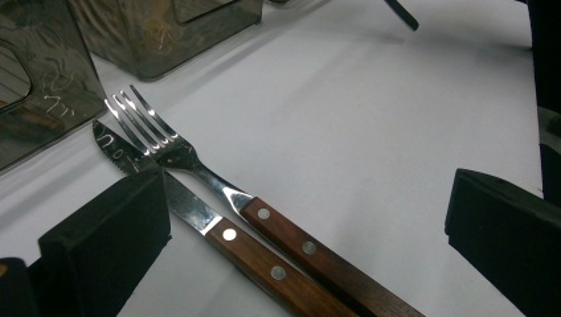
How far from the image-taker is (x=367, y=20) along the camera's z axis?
330mm

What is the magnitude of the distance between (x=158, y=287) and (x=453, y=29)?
398 mm

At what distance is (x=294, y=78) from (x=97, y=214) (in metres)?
0.197

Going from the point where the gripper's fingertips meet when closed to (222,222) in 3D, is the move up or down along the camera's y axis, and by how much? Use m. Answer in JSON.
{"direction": "down", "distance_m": 0.023}

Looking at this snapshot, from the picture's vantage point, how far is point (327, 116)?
209 mm

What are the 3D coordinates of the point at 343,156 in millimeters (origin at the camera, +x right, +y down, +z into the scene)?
(40, -1, 184)

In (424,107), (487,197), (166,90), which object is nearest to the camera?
(487,197)

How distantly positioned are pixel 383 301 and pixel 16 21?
0.645 ft

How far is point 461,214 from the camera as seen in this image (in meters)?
0.078

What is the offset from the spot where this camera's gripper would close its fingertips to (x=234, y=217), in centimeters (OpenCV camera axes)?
(-3.3, 2.3, 3.3)

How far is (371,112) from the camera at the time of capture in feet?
0.714

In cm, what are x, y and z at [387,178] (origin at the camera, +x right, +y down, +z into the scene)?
(6.5, 1.3, 17.6)

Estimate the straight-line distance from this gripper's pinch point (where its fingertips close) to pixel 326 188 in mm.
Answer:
57

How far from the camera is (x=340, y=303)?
4.50 inches

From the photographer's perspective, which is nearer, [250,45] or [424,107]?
[424,107]

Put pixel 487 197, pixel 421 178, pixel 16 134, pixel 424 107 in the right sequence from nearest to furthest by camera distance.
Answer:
pixel 487 197, pixel 16 134, pixel 421 178, pixel 424 107

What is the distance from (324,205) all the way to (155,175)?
10.1 cm

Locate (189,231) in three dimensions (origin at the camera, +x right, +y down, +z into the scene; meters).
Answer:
(-0.044, 0.036, 0.139)

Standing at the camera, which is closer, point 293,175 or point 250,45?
point 293,175

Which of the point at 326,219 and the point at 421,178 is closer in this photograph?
the point at 326,219

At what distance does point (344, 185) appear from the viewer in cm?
17.0

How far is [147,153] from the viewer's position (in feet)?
0.533

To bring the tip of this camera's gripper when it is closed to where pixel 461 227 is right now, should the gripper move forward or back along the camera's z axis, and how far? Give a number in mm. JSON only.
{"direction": "back", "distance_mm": 36}

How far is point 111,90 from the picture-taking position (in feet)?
0.658

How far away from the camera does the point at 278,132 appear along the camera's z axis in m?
0.192

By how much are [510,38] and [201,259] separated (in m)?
0.419

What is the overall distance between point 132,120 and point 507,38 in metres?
0.417
